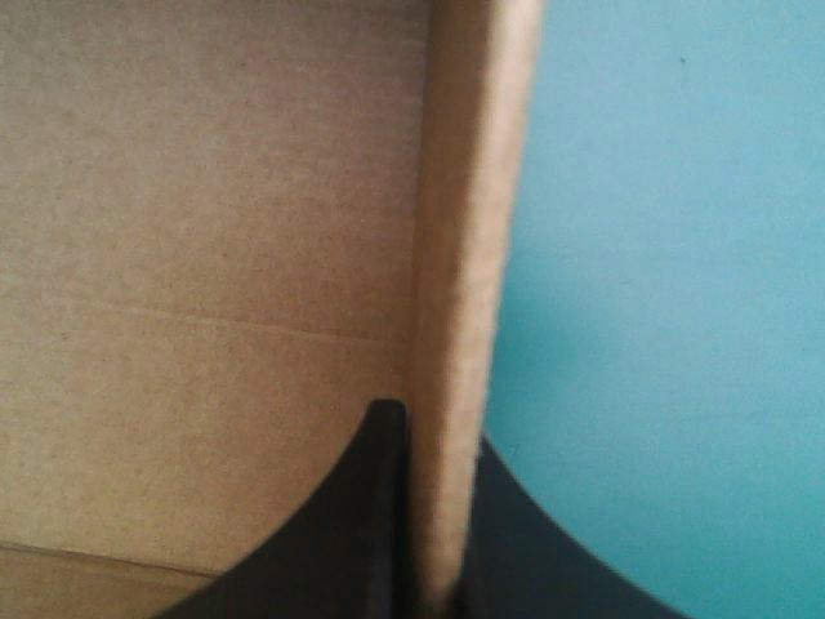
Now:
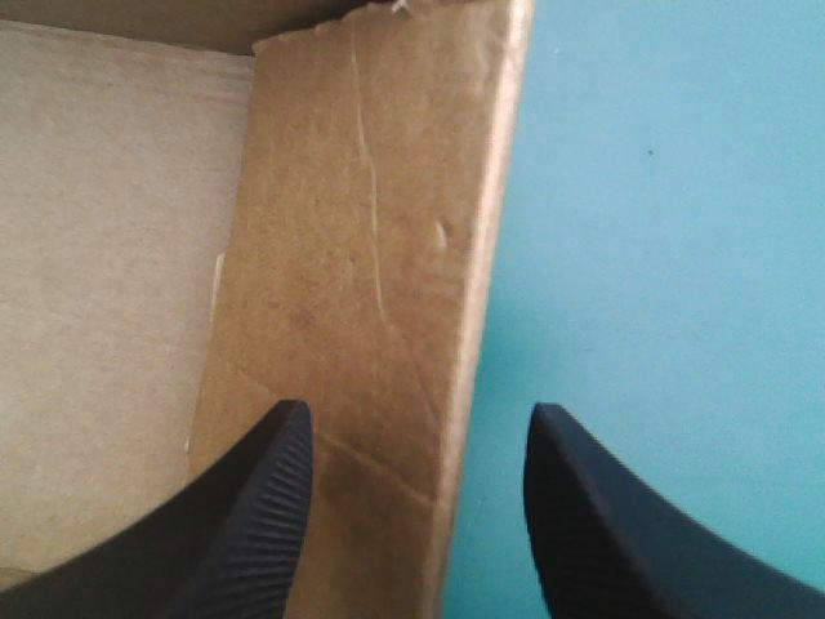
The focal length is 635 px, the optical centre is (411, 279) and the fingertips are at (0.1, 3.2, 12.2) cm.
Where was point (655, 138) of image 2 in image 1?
[687, 44]
